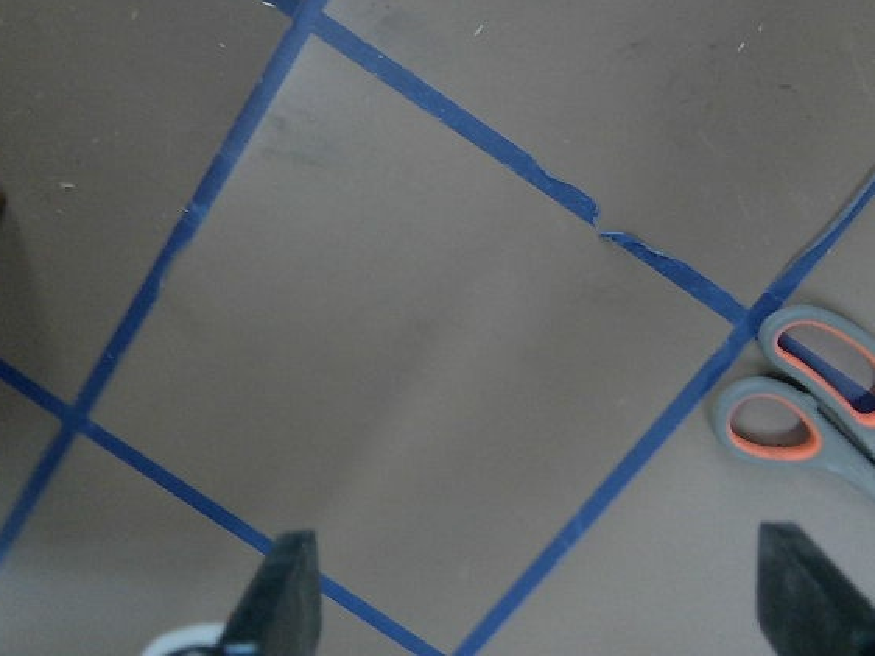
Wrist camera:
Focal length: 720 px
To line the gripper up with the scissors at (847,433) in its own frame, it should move 153 millimetres right and 27 millimetres down.
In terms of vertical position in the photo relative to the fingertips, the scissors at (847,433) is further up.
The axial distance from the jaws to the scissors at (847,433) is 165 millimetres.
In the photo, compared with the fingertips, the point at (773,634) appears lower.
